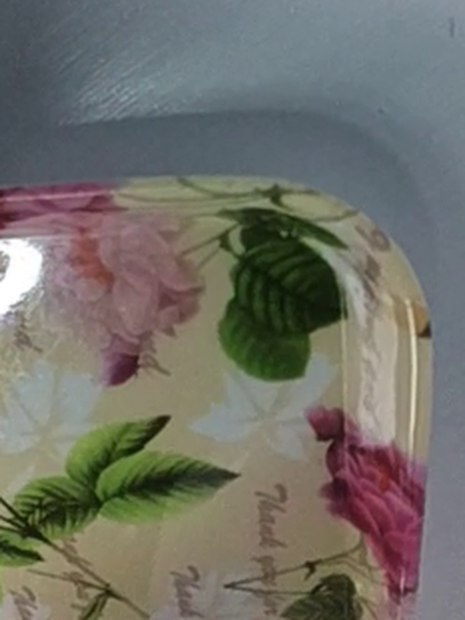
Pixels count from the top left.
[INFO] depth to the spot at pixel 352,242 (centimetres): 9.6
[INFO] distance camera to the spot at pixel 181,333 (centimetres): 10.3
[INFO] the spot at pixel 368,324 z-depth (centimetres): 9.9
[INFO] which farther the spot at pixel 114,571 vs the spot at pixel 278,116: spot at pixel 114,571
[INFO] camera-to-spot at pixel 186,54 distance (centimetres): 8.8
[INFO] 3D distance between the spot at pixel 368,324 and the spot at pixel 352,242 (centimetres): 1.3
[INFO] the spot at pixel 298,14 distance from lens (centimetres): 8.5
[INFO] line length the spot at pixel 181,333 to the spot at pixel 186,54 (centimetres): 4.1
